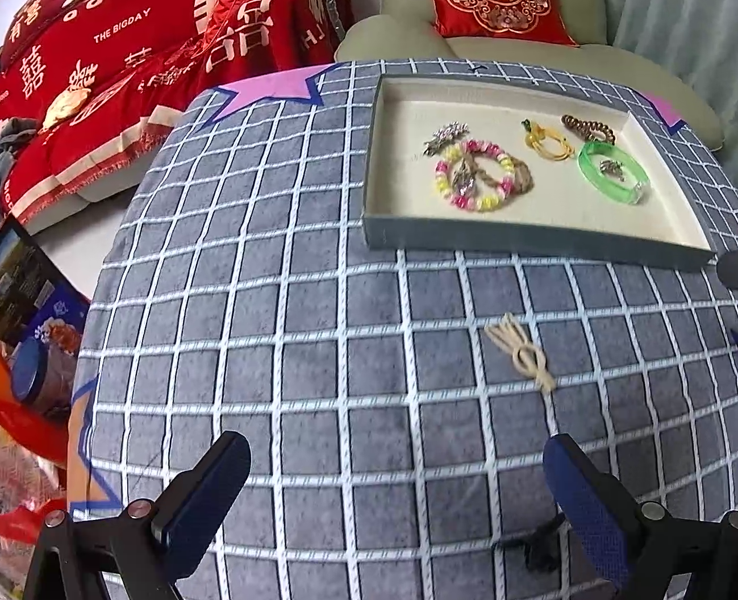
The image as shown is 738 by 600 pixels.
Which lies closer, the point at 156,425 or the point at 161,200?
the point at 156,425

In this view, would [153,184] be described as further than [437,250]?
Yes

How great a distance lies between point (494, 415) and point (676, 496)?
15.7cm

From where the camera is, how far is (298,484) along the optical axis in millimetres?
178

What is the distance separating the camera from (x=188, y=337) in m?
0.219

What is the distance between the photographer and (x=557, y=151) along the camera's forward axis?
0.809 ft

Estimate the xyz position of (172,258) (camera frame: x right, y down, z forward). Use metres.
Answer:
(-0.155, -0.036, 0.246)

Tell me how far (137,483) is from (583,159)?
0.421 m

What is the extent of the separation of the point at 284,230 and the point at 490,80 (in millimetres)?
236

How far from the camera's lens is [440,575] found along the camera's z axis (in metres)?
0.149

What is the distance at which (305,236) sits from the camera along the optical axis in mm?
238

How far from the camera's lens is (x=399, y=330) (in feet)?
0.673

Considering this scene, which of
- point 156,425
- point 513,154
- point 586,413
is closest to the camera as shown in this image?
point 586,413

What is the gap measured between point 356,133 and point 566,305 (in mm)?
211

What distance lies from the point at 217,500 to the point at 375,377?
0.425ft

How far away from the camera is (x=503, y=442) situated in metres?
0.174

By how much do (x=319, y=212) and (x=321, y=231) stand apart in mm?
17

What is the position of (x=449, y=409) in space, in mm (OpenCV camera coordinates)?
(45, 61, 185)

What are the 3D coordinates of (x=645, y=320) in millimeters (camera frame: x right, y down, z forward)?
(192, 9, 189)

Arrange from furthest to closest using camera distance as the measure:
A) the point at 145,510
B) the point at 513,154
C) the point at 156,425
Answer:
the point at 513,154
the point at 156,425
the point at 145,510

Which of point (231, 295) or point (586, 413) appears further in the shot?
point (231, 295)

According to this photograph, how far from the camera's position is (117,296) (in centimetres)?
23.9

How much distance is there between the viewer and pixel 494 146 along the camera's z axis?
0.247 m
